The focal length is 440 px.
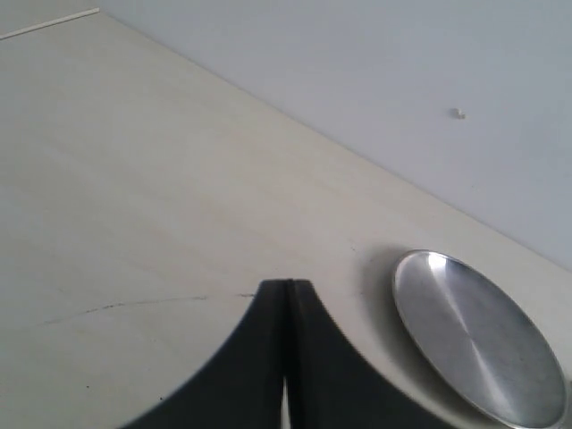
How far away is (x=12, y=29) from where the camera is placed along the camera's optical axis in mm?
503

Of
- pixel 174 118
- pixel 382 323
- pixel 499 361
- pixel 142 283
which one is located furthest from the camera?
pixel 174 118

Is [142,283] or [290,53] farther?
[290,53]

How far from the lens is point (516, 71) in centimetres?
55.2

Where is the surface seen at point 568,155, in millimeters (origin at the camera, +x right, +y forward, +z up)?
(378, 591, 51)

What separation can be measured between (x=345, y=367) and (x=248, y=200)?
15.01 inches

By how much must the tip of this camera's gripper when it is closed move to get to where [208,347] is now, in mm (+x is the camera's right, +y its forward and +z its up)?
(-54, 185, -73)

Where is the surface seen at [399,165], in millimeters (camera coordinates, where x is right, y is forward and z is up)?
(172, 660, 43)

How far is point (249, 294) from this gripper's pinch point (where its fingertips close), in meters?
0.244

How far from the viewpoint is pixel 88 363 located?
0.861 feet

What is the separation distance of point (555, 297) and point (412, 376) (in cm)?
34.1

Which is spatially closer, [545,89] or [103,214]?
[103,214]

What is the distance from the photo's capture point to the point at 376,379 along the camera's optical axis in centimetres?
7.3

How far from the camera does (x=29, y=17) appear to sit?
21.19 inches

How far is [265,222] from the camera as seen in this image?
438 millimetres

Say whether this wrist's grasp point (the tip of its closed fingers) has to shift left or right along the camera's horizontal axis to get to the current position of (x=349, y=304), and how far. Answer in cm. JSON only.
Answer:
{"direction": "right", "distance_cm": 5.7}

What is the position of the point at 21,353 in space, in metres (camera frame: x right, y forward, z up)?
(-0.148, 0.250, -0.089)

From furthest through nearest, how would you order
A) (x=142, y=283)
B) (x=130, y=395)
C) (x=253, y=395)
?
(x=142, y=283) → (x=130, y=395) → (x=253, y=395)

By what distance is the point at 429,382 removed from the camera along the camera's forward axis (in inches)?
14.65

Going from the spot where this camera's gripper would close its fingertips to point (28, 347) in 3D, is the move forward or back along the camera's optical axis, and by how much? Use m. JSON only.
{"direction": "forward", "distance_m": 0.135}

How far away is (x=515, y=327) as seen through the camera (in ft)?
1.576

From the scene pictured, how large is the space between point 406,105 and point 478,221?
21.4 cm

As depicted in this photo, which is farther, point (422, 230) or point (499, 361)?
point (422, 230)

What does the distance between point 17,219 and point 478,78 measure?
1.743 ft

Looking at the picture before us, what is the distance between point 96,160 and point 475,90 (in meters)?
0.466

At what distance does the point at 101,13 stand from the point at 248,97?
0.793ft

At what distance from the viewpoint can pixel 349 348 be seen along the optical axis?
83 mm
